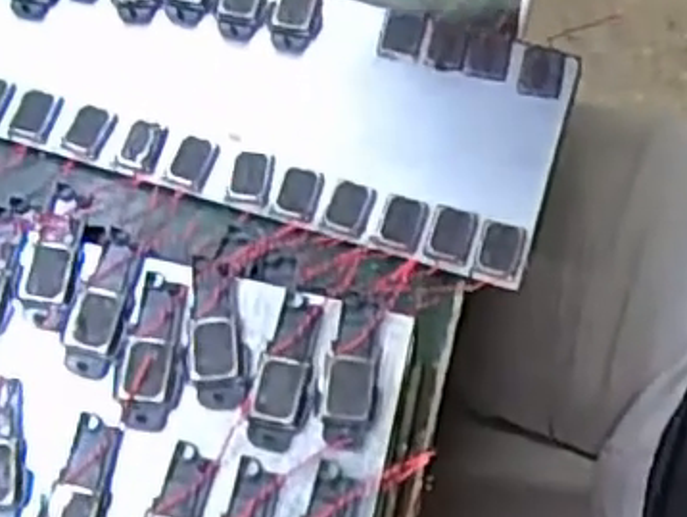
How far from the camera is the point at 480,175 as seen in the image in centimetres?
32.8

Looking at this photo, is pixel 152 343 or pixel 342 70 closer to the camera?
pixel 152 343

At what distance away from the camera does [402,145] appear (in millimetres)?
333

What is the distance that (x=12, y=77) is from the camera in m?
0.341

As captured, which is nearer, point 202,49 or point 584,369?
point 202,49

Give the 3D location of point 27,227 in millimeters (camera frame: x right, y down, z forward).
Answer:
(-86, -8, 294)

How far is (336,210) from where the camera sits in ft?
1.066

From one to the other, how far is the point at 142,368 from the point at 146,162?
0.263 feet

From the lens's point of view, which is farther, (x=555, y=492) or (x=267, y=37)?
(x=555, y=492)

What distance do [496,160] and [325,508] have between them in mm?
122

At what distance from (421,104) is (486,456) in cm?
19.4

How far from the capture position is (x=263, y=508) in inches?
10.62

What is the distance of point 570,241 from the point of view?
49.5 centimetres

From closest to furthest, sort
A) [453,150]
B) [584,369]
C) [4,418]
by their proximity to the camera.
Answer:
[4,418], [453,150], [584,369]

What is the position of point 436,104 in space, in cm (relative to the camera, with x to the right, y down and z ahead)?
(2.9, -4.8, 33.7)

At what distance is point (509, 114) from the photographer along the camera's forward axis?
335mm

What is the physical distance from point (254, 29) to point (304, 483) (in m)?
0.151

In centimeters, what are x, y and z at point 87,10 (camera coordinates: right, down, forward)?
(-8.4, -8.1, 35.0)

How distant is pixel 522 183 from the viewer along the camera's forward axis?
1.070 ft

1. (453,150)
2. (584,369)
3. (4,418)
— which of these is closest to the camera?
(4,418)

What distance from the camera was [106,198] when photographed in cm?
33.9

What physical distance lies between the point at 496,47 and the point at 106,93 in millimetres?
124
